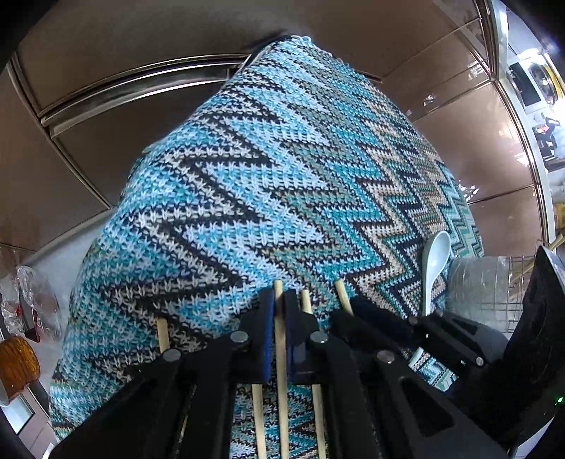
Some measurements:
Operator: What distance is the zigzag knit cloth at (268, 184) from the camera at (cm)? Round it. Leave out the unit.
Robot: 13
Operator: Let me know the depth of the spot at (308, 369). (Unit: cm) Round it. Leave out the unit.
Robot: 7
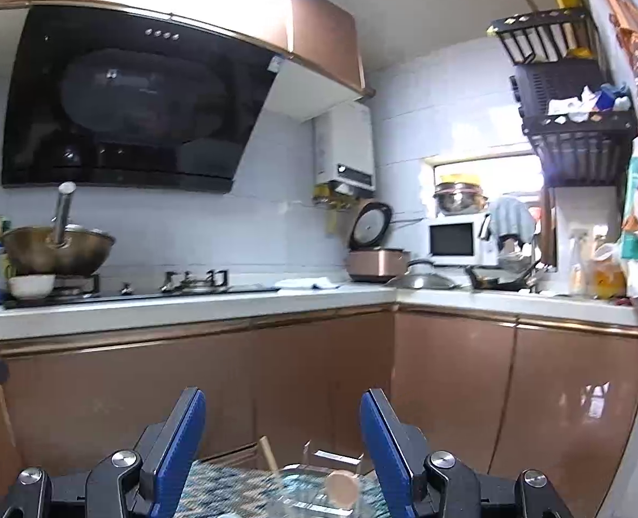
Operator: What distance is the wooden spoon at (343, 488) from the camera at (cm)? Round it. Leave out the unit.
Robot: 34
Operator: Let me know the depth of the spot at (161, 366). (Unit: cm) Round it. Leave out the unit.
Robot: 60
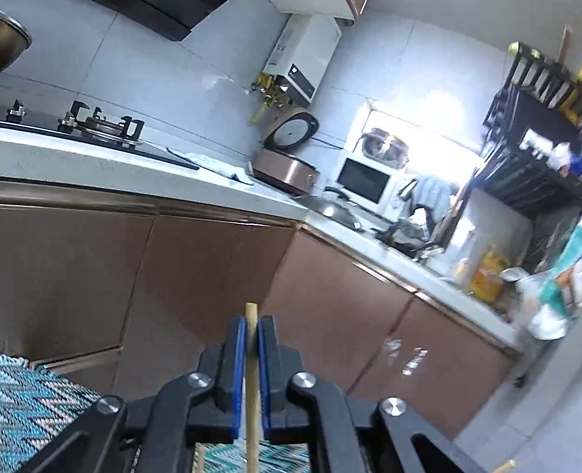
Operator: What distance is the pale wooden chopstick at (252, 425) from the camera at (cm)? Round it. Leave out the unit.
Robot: 10
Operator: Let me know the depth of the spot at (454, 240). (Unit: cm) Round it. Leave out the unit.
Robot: 128
